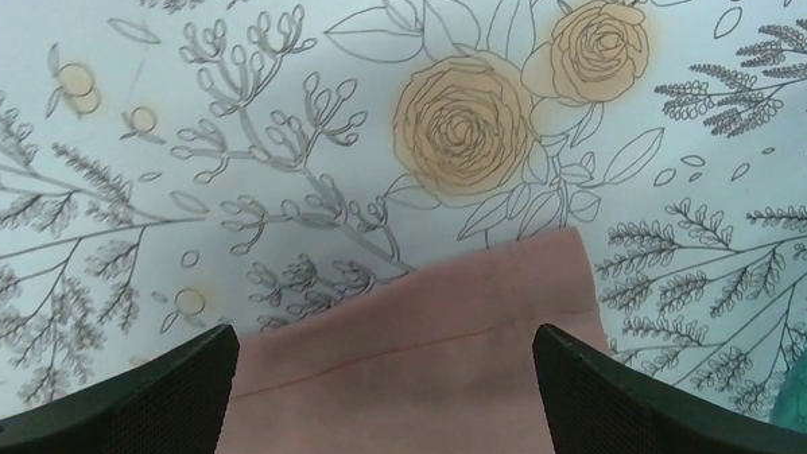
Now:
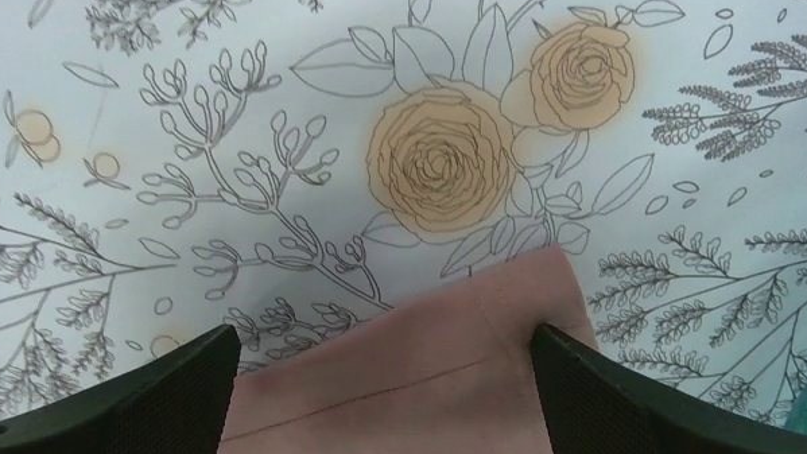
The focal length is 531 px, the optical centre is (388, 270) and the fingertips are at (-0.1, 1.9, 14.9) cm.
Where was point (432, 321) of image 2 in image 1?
[447, 290]
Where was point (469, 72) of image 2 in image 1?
[494, 42]
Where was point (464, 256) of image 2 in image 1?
[481, 220]
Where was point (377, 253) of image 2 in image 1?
[399, 214]
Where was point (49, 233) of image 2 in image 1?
[83, 184]
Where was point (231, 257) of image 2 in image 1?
[257, 213]
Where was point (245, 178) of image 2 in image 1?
[276, 136]
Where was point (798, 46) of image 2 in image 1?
[802, 30]
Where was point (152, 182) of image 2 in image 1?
[187, 137]
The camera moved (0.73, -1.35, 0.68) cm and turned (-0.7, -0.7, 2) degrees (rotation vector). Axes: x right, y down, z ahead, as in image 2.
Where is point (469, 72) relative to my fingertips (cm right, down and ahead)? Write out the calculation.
In image 1: (494, 42)
Lens distortion: small
With the camera's turn undone = (494, 42) rotated by (0.7, 0.7, -2) degrees = (493, 30)
Shift in y = 30 - 72 = -42 px
Pixels from centre = 30 - 270 = -240 px
Depth = (focal length * move down - pixels from centre * move ahead) / shift = (531 * (-1.35) - (-240) * 0.68) / (-42) = (-716.85 - (-163.2)) / (-42) = -553.65 / (-42) = 13.2 cm
Right of the camera = (x - centre x) * depth / focal length = (469 - 388) * 13.2 / 531 = 2.0 cm
Down from the camera = (y - centre y) * depth / focal length = (72 - 270) * 13.2 / 531 = -4.9 cm
Offset = (right, down, depth) - fingertips = (2.0, -4.9, 13.2) - (-0.1, 1.9, 14.9) = (2.1, -6.8, -1.7) cm
Between the fingers? no
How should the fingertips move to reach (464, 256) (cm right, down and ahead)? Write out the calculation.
In image 1: (481, 220)
Lens distortion: small
With the camera's turn undone = (481, 220) rotated by (0.7, 0.7, -2) degrees = (486, 210)
Shift in y = 210 - 256 = -46 px
Pixels from centre = 210 - 270 = -60 px
Depth = (focal length * move down - pixels from centre * move ahead) / shift = (531 * (-1.35) - (-60) * 0.68) / (-46) = (-716.85 - (-40.8)) / (-46) = -676.05 / (-46) = 14.7 cm
Right of the camera = (x - centre x) * depth / focal length = (464 - 388) * 14.7 / 531 = 2.1 cm
Down from the camera = (y - centre y) * depth / focal length = (256 - 270) * 14.7 / 531 = -0.4 cm
Offset = (right, down, depth) - fingertips = (2.1, -0.4, 14.7) - (-0.1, 1.9, 14.9) = (2.2, -2.3, -0.2) cm
Between the fingers? no
